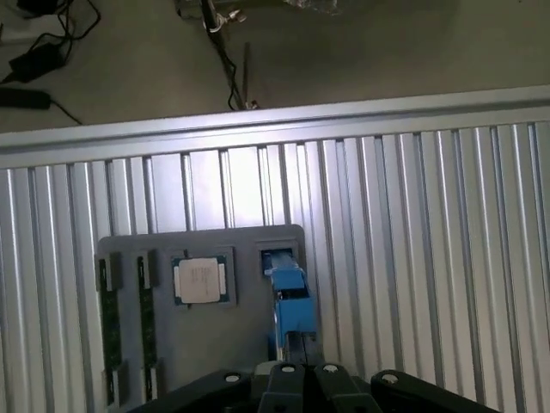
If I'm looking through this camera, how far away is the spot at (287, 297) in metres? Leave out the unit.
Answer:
0.184
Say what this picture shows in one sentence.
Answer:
The picture shows a robot gripper with blue parts over a grey board of computer components on a ridged metal table.
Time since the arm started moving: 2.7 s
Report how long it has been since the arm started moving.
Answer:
It has been 2.7 s since the arm started moving.
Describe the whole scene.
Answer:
A grey board sits on a ridged metal table, holding two upright green strips, a silver chip and a slot on the right with blue parts at it. Black gripper parts reach in from the bottom edge. Beyond the table, black cables and adapters lie on the floor.
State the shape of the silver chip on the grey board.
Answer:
The silver chip is roughly square.
